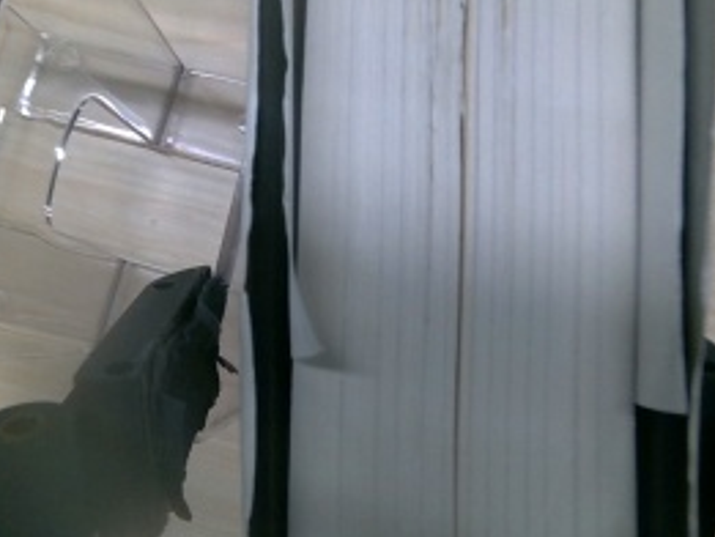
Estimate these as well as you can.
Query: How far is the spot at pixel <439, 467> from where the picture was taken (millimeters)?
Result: 70 mm
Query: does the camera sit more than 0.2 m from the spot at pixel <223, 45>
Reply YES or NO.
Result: YES
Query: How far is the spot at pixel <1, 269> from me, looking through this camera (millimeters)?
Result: 278 mm
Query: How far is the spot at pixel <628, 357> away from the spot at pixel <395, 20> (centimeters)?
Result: 5.5 cm
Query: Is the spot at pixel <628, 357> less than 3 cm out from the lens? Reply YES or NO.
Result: NO
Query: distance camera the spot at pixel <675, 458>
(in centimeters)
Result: 6.9 cm
